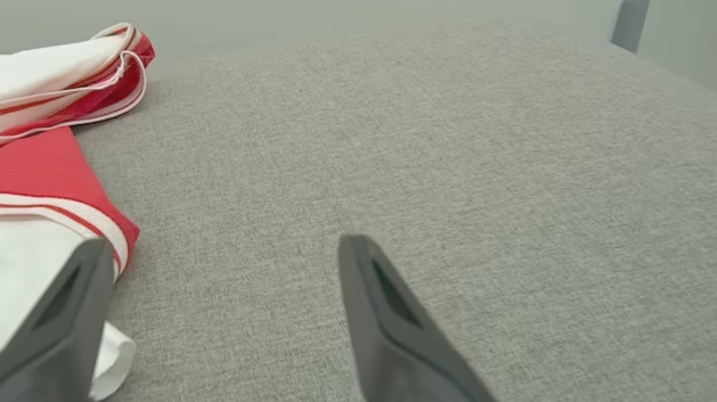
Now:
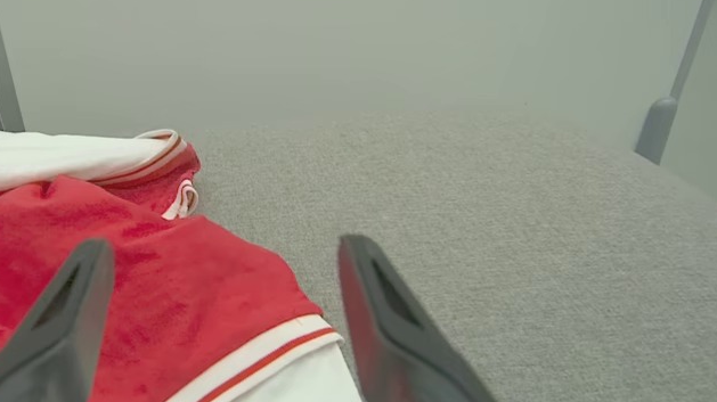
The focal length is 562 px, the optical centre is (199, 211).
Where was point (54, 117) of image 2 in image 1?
hidden
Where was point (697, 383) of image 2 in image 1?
[715, 290]
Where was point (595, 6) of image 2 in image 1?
out of view
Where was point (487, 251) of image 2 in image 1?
[472, 168]
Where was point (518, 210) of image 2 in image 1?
[501, 119]
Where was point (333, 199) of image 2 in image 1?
[299, 130]
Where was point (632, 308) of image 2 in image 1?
[636, 214]
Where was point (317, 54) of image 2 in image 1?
out of view
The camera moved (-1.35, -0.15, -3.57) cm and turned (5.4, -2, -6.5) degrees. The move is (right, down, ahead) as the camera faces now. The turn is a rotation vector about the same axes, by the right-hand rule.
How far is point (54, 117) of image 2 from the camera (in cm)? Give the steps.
Same point in image 1: hidden, so can't triangulate
Depth by eye ≈ 80.9 cm
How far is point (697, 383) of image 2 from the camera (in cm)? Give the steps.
Same point in image 1: (715, 290)
Lens distortion: too large to triangulate
Depth by eye ≈ 23.2 cm
